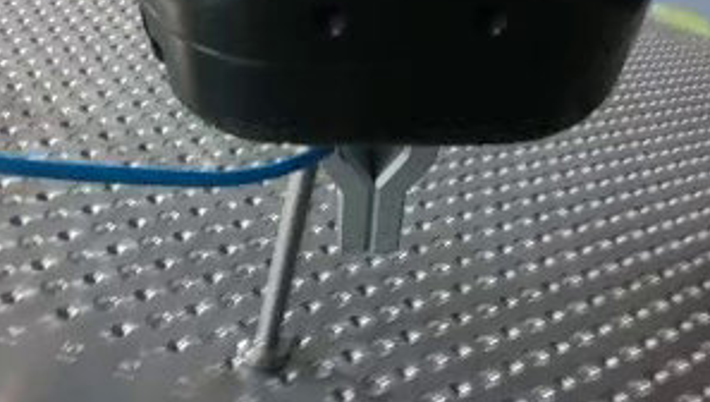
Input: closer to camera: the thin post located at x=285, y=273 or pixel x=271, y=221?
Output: In the comparison between the thin post located at x=285, y=273 and pixel x=271, y=221, the closer to the camera is the thin post located at x=285, y=273.
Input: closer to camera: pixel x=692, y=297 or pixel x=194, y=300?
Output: In the comparison between pixel x=692, y=297 and pixel x=194, y=300, the closer to the camera is pixel x=194, y=300.
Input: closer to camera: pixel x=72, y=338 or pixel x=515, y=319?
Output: In the comparison between pixel x=72, y=338 and pixel x=515, y=319, the closer to the camera is pixel x=72, y=338.
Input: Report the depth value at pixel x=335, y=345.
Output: From the lens, pixel x=335, y=345 is about 26.9 centimetres away.
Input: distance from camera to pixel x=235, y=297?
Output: The camera is separated from pixel x=235, y=297 by 27.8 centimetres.
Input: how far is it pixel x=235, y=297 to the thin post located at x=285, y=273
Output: The Euclidean distance from pixel x=235, y=297 to the thin post located at x=285, y=273 measures 5.2 centimetres.
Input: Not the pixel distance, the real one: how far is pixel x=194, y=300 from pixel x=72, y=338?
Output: The direct distance between pixel x=194, y=300 and pixel x=72, y=338 works out to 4.7 centimetres.
